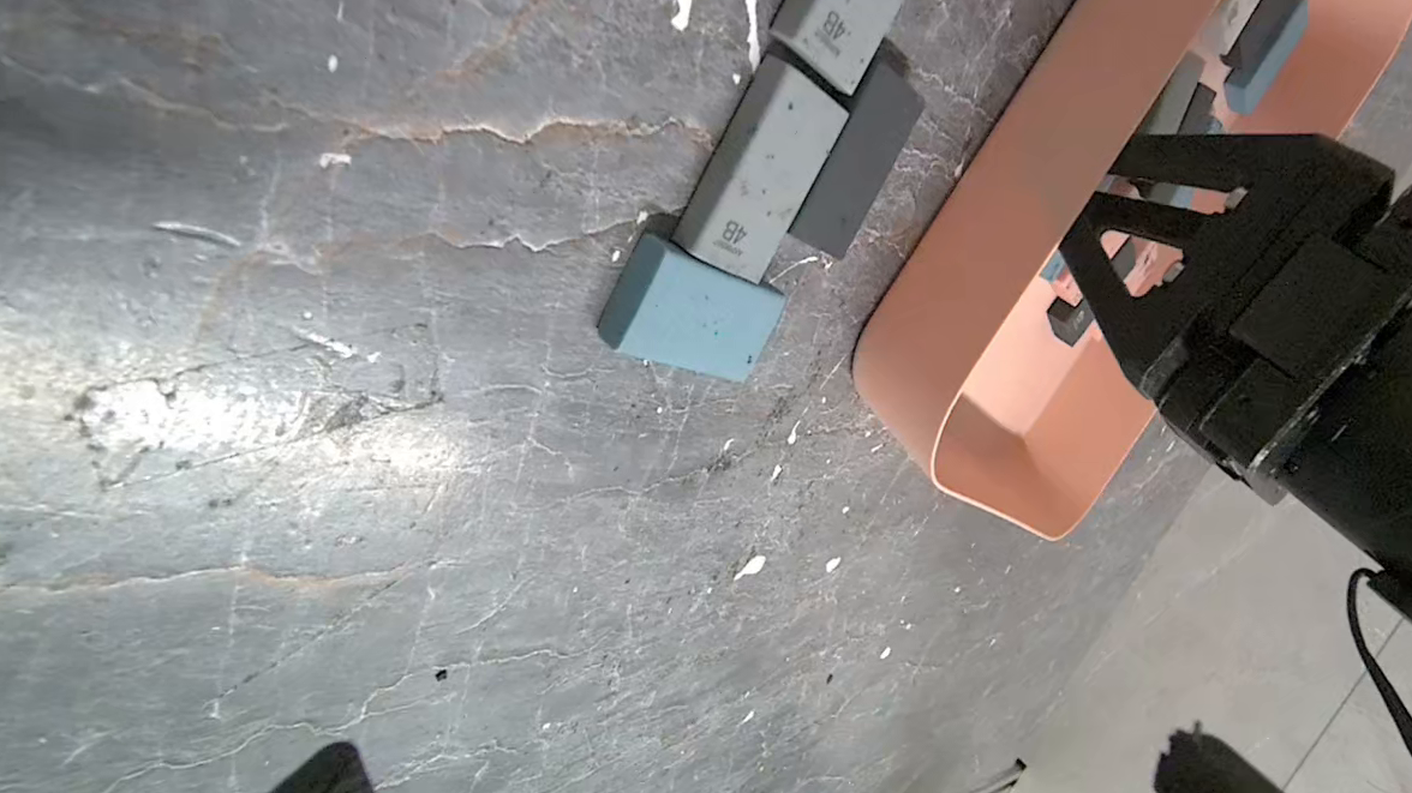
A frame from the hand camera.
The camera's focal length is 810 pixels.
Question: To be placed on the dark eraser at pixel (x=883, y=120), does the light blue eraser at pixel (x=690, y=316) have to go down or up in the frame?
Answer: up

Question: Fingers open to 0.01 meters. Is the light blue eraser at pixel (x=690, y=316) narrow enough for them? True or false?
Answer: False

